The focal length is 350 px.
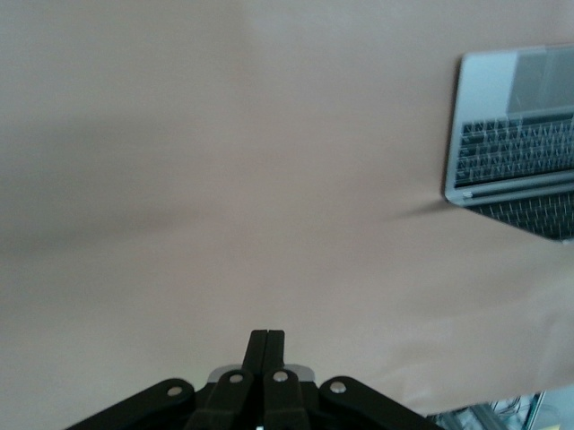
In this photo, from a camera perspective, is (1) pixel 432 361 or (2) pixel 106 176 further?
(1) pixel 432 361

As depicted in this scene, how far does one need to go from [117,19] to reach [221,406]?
41.7cm

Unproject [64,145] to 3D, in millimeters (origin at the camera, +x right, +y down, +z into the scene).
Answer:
(-270, -88, 412)

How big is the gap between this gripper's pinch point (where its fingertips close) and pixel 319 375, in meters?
0.565

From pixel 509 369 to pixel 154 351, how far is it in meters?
0.772

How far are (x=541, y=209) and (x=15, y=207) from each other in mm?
799

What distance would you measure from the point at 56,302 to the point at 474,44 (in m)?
0.683

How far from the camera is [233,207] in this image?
1.604 ft

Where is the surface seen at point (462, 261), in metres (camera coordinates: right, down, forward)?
(0.310, 0.076, 0.620)

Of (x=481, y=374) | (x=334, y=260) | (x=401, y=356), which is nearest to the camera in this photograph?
(x=334, y=260)

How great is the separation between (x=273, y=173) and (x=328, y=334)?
12.78 inches

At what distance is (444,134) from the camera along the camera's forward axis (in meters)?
0.509

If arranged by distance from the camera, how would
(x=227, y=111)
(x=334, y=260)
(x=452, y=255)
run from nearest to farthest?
(x=227, y=111) → (x=334, y=260) → (x=452, y=255)

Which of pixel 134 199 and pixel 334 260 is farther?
pixel 334 260

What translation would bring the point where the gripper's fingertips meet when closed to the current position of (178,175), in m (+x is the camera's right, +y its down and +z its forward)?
(-0.136, -0.120, 0.290)

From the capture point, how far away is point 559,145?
21.69 inches

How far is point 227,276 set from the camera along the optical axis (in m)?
0.535

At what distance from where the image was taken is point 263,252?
1.736 ft

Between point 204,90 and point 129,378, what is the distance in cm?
48.4

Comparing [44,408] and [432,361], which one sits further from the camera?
[432,361]

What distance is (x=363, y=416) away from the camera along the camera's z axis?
9.6 centimetres

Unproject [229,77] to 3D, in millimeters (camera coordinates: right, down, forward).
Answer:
(-73, -171, 417)

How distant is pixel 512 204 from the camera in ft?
1.915

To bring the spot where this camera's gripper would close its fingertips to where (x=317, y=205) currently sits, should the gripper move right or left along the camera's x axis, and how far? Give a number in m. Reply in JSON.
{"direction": "right", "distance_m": 0.052}

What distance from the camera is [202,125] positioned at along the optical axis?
1.425ft

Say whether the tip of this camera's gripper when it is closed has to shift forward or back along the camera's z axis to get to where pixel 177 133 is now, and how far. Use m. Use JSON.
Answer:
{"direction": "forward", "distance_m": 0.268}

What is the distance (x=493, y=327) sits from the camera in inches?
28.21
